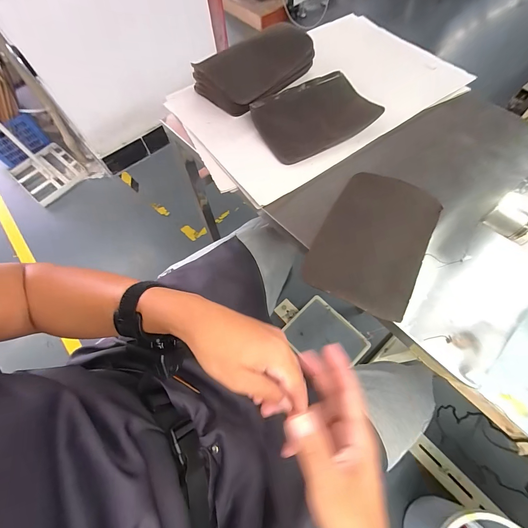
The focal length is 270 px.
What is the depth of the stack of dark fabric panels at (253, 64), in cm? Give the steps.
Edge pixels: (198, 93), (312, 39)
Real size ≈ 25.7 cm
Apparent size = √((312 - 198)² + (93 - 39)²) = 126 px
Distance = focal length · real size / apparent size = 270 · 25.7 / 126 = 55.1 cm
